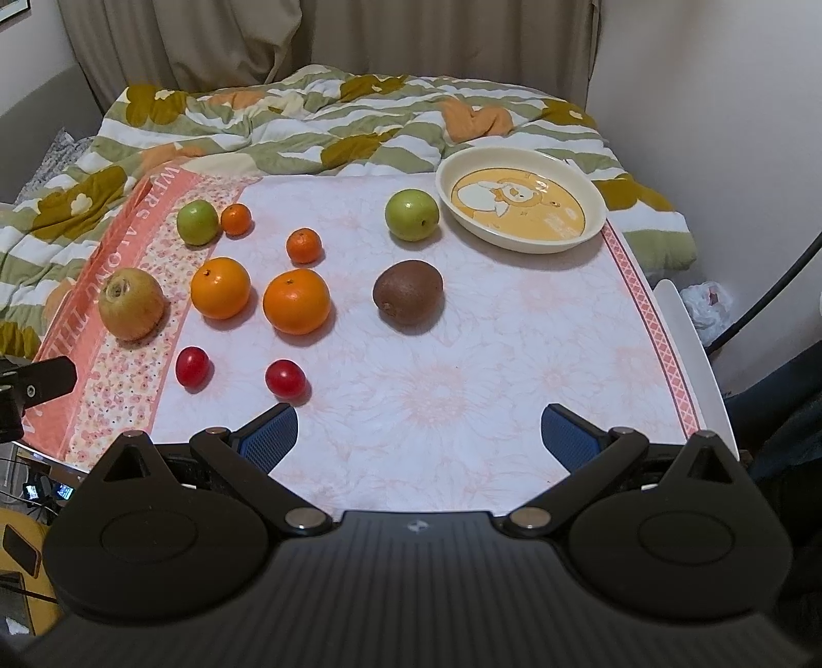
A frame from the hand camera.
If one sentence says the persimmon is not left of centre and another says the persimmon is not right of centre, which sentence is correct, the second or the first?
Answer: the second
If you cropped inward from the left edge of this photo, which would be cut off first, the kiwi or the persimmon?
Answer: the persimmon
